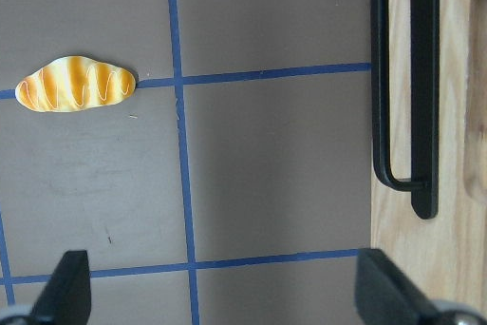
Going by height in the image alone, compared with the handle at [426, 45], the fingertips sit lower.
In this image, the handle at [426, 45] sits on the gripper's right.
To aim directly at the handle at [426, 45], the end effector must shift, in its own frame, up.
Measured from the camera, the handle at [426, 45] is 342 millimeters away.
